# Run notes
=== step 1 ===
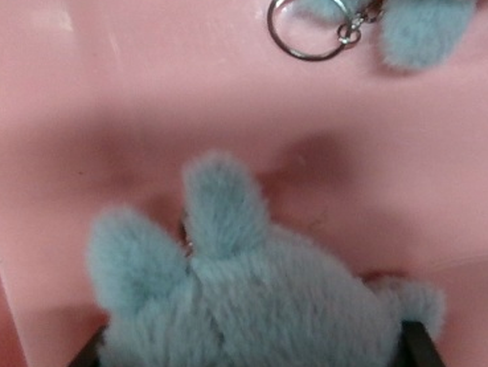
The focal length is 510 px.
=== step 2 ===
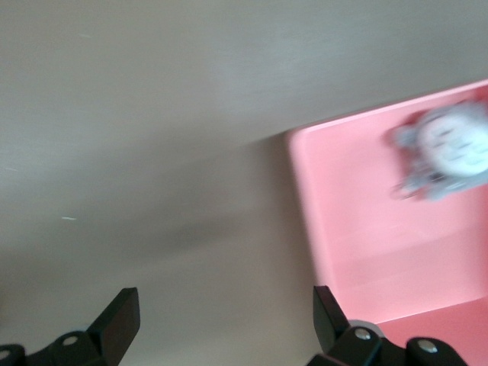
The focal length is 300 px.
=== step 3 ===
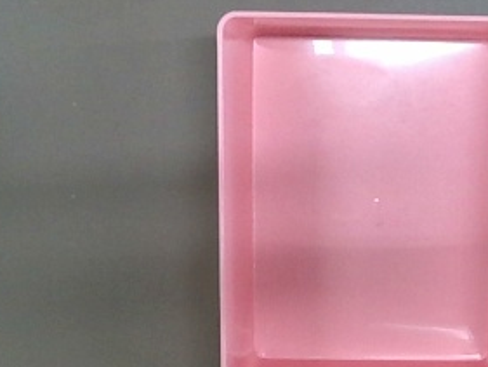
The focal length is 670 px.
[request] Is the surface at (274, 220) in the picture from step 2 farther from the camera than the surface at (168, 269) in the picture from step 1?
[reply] yes
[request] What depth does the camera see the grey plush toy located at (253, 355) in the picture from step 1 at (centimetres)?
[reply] around 11.2 centimetres
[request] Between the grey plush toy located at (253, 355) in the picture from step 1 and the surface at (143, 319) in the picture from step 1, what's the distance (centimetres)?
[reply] around 2.6 centimetres
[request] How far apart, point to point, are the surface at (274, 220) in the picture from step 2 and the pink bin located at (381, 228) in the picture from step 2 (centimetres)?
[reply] around 14.0 centimetres
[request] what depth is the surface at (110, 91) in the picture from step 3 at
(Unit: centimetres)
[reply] around 62.2 centimetres
